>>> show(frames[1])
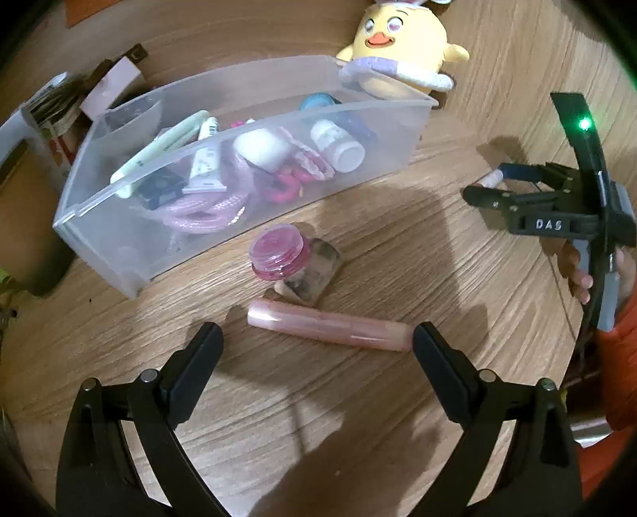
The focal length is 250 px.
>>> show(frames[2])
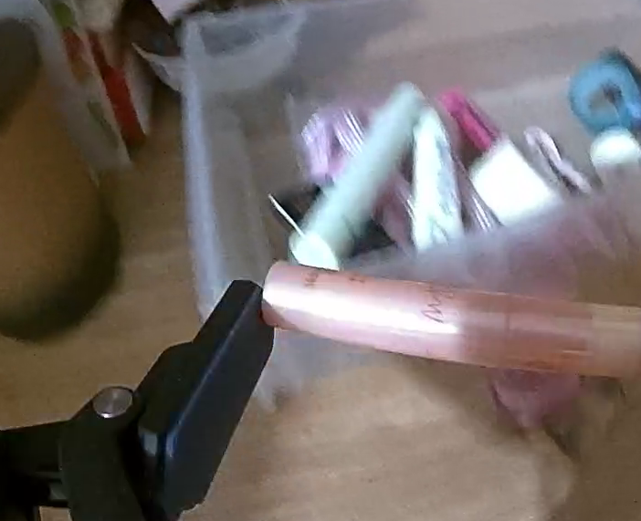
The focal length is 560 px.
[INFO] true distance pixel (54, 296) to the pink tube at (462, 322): 18.8 cm
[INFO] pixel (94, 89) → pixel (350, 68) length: 13.8 cm
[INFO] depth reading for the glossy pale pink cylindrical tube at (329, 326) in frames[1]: 11.3 cm
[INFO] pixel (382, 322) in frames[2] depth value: 11.1 cm
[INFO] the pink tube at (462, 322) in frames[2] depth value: 10.6 cm
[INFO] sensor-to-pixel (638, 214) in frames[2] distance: 18.0 cm
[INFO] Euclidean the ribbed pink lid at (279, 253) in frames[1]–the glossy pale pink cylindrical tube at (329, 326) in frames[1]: 4.7 cm
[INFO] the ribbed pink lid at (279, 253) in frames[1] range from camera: 12.9 cm
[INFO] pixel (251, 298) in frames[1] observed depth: 13.3 cm
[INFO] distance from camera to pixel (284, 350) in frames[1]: 11.8 cm
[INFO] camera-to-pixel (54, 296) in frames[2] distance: 22.7 cm
